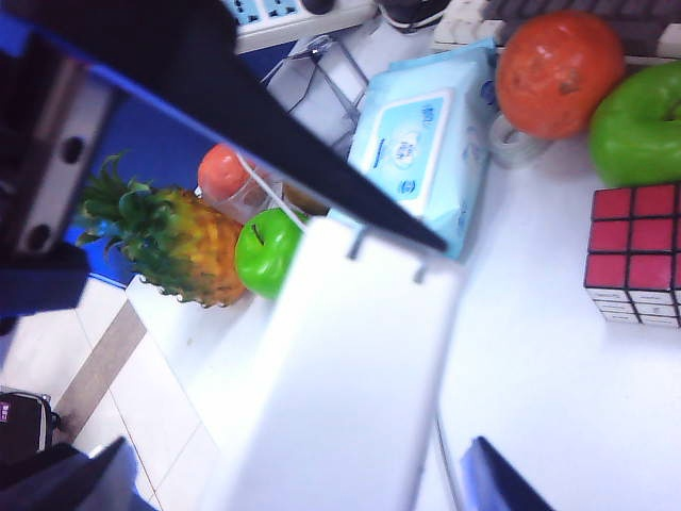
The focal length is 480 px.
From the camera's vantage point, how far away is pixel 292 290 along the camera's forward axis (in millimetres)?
87

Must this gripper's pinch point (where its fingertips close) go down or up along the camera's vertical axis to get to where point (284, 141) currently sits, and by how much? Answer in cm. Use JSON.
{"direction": "up", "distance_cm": 5.7}

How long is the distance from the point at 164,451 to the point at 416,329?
1.624 metres

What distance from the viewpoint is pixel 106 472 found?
0.084m

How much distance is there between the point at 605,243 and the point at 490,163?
153 millimetres

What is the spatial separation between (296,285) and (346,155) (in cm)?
36.2

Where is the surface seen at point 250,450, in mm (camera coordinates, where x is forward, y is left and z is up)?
(81, 16, -33)

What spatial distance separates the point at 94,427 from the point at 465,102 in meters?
1.885

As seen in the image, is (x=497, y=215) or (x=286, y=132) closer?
(x=286, y=132)

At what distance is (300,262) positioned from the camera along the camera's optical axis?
89 mm

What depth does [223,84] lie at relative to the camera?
83mm

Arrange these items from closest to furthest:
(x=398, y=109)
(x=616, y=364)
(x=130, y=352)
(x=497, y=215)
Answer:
(x=616, y=364)
(x=497, y=215)
(x=398, y=109)
(x=130, y=352)

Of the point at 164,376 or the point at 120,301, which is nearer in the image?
the point at 164,376

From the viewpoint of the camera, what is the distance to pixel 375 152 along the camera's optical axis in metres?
0.405

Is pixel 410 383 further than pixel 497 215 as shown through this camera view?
No

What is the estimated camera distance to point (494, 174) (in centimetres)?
37.9

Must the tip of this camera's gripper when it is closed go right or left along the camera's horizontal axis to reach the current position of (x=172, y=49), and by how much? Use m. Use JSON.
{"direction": "left", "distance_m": 0.020}

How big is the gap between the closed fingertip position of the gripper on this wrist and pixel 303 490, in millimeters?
16

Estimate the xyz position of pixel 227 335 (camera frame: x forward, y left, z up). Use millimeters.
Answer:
(490, 121, -83)

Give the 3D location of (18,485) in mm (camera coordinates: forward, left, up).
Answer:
(105, 72, -51)

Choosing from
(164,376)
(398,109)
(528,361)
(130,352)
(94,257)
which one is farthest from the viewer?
(130,352)

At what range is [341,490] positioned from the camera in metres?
0.080

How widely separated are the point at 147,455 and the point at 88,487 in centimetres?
166.9

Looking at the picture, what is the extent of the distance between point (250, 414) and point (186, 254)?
14.59 inches

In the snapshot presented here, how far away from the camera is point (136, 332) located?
1870 mm

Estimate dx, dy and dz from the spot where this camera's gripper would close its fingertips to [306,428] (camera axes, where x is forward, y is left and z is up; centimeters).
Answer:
(-1.4, -0.2, 0.8)

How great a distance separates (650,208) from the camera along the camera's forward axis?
0.243 metres
